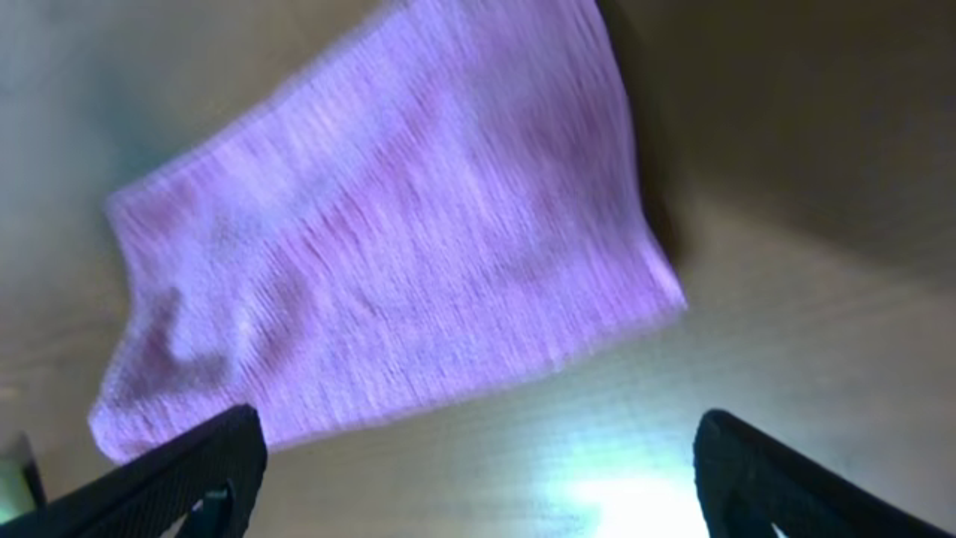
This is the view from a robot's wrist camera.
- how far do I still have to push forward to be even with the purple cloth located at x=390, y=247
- 5.3 inches.
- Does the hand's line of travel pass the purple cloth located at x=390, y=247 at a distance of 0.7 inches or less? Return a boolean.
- False
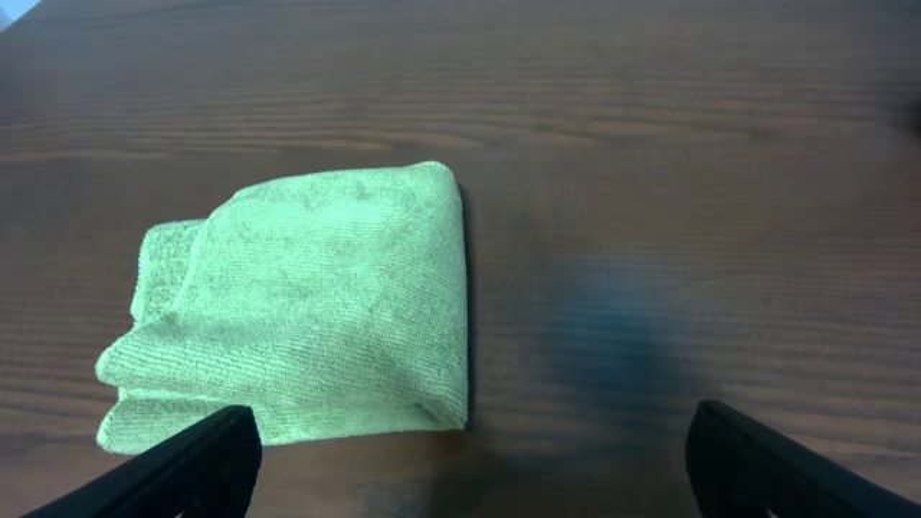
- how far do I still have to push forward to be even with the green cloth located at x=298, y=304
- 3.7 inches.
